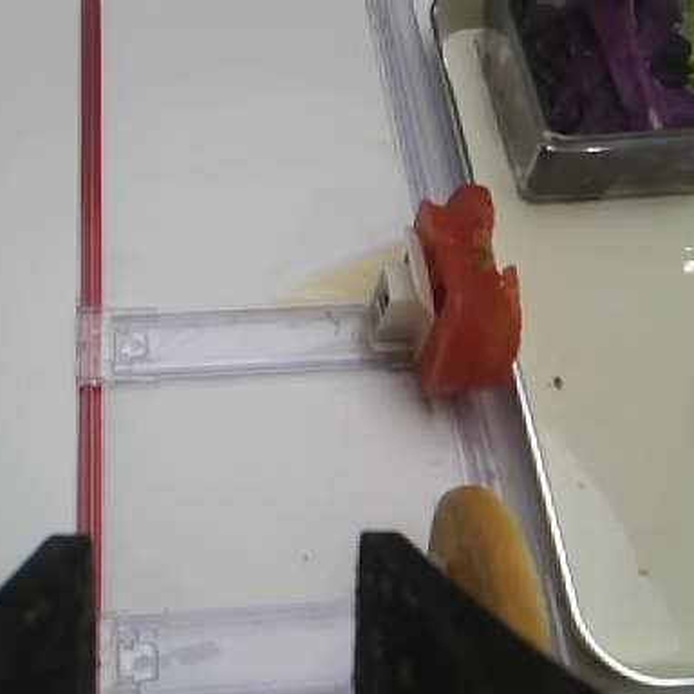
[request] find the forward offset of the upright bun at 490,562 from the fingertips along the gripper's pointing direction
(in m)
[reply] Approximately 0.132 m
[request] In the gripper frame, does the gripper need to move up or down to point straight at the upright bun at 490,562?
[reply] Down
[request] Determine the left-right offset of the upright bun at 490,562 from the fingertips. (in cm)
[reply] 8.3 cm to the right
